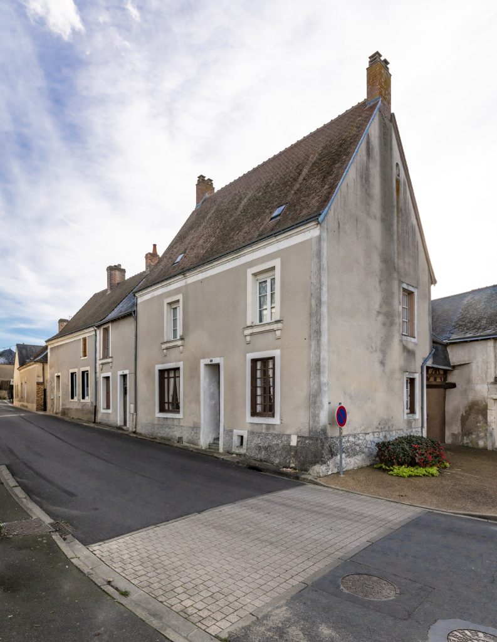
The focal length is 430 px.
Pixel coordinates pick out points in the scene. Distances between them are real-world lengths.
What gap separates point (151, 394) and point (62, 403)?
45.5 feet

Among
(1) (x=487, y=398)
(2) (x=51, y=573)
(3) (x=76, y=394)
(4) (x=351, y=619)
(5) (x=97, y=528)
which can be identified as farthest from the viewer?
(3) (x=76, y=394)

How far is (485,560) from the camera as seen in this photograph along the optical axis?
5.61 meters

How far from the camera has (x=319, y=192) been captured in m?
12.1

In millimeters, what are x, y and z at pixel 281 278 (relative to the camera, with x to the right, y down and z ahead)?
(909, -1180, 12023)

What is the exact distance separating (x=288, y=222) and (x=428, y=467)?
24.6ft

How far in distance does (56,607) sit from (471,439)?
16.5 meters

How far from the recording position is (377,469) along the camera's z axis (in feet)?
37.6

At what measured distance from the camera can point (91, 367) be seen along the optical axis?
79.4ft

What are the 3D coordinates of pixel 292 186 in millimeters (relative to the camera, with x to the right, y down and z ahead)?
(1436, -4402, 14109)

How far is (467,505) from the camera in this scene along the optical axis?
27.1 ft

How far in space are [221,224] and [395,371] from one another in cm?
842

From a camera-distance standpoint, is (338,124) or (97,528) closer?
(97,528)

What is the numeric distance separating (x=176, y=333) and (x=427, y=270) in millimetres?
9856

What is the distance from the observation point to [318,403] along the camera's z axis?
418 inches

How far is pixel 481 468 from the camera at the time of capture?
12.3 m

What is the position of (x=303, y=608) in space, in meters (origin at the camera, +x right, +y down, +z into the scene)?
(0.55, 2.88, 4.31)

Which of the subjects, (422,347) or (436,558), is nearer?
(436,558)

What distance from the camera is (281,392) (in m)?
11.6

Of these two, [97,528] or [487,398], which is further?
[487,398]

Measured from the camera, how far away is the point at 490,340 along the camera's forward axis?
54.5 feet

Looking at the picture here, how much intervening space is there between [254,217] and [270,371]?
5.53m

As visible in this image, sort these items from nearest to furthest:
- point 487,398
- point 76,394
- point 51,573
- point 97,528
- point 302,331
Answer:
point 51,573 → point 97,528 → point 302,331 → point 487,398 → point 76,394
